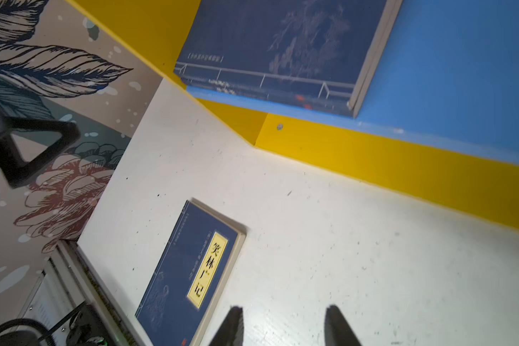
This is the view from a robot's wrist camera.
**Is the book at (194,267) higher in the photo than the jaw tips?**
yes

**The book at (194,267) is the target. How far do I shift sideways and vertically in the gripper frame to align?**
5.0in left; 6.8in down

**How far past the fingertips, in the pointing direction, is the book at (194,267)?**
7.7in

